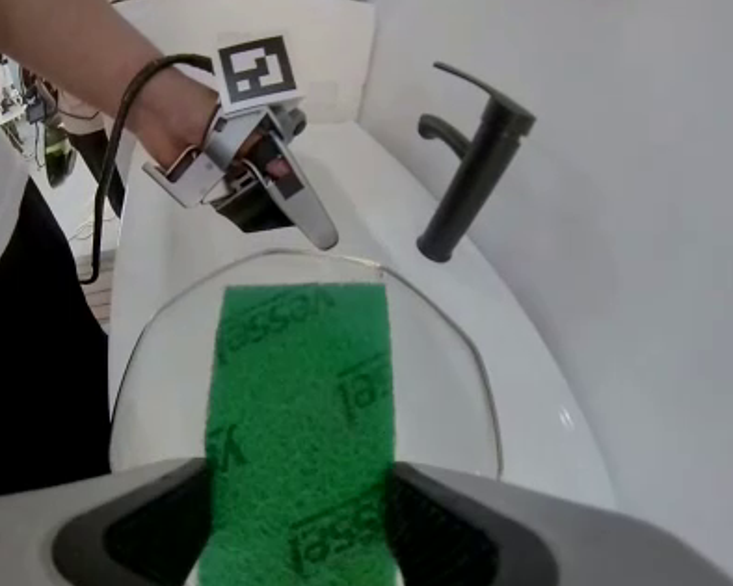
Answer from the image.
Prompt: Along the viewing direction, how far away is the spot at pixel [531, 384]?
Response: I'd say 0.268 metres.

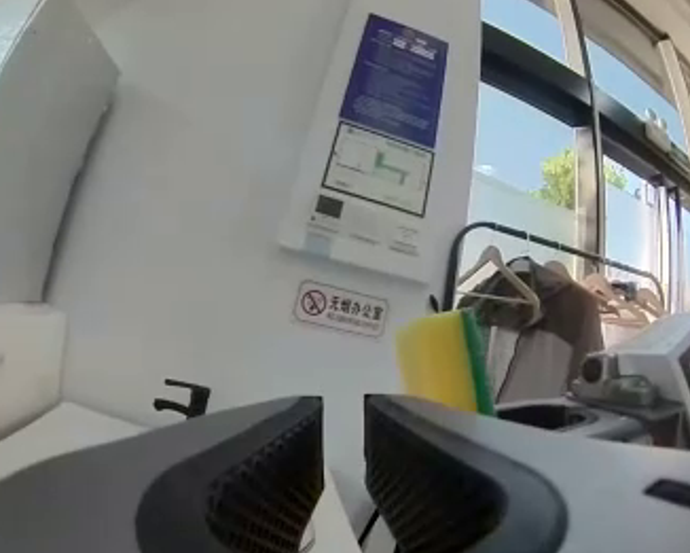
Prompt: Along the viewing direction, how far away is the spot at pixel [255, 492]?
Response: I'd say 0.077 metres.

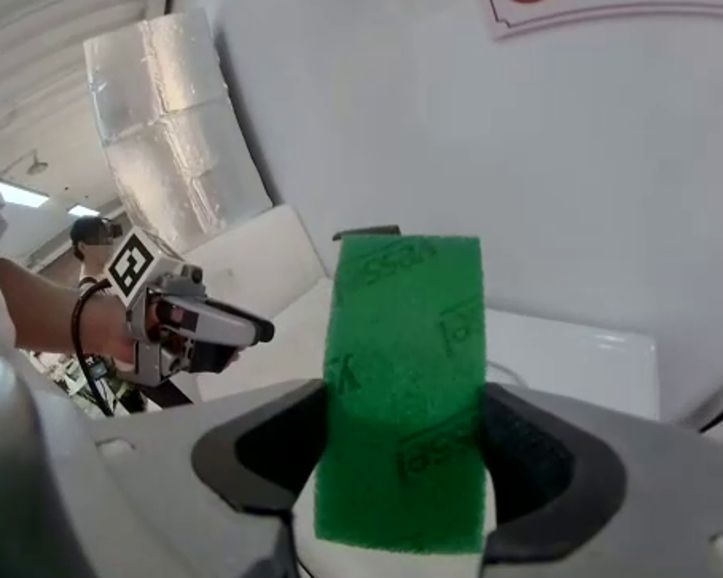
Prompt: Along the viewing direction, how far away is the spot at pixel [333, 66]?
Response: I'd say 0.311 metres.

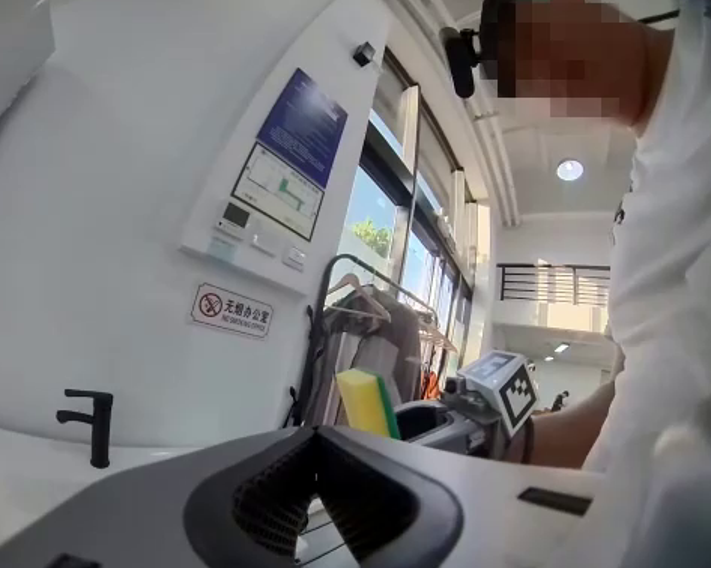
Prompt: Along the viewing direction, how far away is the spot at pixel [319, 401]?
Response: I'd say 0.796 metres.

